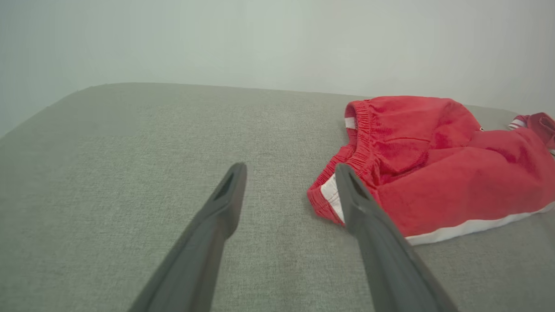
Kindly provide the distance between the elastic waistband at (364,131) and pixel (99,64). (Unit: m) Best guess: 0.666 meters.
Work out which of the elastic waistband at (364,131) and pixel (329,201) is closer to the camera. Looks like pixel (329,201).
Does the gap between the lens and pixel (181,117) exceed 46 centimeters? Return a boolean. false
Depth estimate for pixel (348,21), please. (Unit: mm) I'd say 539 millimeters.
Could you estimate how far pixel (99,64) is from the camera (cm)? Maybe 55.0 centimeters.
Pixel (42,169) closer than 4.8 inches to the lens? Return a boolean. false
